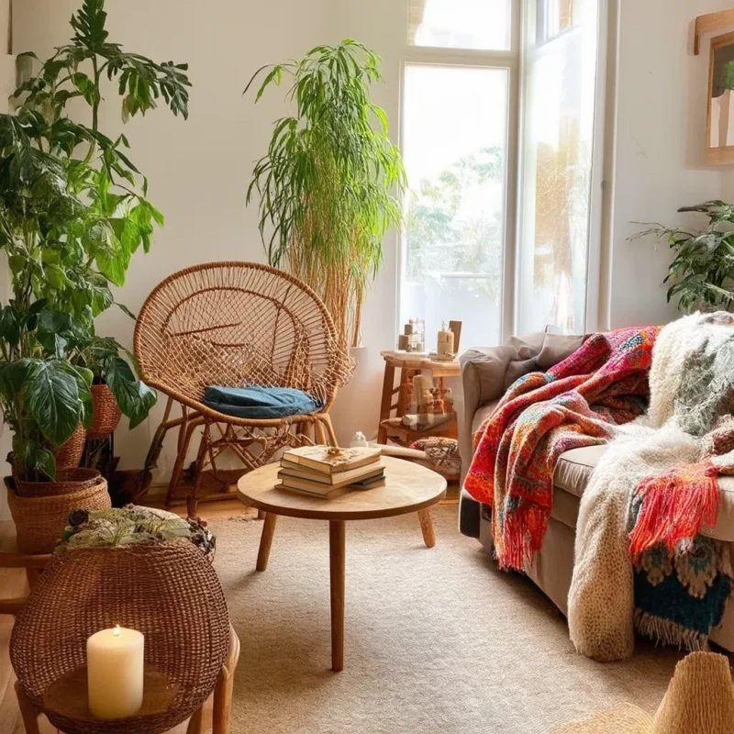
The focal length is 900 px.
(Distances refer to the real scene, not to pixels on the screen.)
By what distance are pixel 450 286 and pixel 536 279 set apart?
43cm

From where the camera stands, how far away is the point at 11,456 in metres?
2.69

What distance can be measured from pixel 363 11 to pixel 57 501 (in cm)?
267

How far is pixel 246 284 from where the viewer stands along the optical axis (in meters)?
3.92

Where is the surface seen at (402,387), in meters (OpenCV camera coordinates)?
(0.16, 0.09, 4.03)

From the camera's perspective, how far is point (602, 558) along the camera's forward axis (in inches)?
86.5

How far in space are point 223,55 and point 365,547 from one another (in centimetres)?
225

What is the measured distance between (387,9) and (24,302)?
235cm

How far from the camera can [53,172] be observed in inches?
95.1

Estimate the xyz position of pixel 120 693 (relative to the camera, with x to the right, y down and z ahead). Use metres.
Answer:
(-0.36, 0.47, 1.30)

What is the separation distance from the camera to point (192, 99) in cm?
394

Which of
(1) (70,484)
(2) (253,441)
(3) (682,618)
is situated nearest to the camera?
(3) (682,618)

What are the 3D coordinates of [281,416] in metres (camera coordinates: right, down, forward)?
(-0.32, 0.18, 3.32)

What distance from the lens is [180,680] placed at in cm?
148

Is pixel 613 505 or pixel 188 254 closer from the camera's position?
pixel 613 505

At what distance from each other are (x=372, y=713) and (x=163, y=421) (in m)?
2.04

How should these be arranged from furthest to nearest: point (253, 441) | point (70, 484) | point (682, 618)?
point (253, 441) > point (70, 484) > point (682, 618)

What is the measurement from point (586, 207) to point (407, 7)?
1.31 metres

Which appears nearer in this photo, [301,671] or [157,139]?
[301,671]

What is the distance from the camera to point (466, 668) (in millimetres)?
2170

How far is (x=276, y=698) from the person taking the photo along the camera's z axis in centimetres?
202

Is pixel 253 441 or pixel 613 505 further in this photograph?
pixel 253 441

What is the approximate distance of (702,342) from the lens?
8.78 feet
